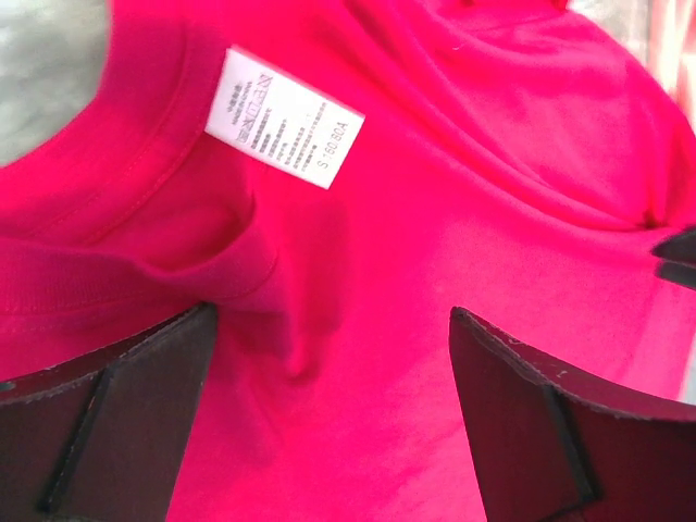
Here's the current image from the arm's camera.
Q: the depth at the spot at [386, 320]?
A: 192 millimeters
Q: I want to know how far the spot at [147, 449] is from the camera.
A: 101 millimeters
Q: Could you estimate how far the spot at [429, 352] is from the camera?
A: 208 millimeters
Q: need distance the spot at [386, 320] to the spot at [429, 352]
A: 33 millimeters
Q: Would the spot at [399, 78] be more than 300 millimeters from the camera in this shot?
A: Nope
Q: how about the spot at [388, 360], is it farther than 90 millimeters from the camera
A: Yep
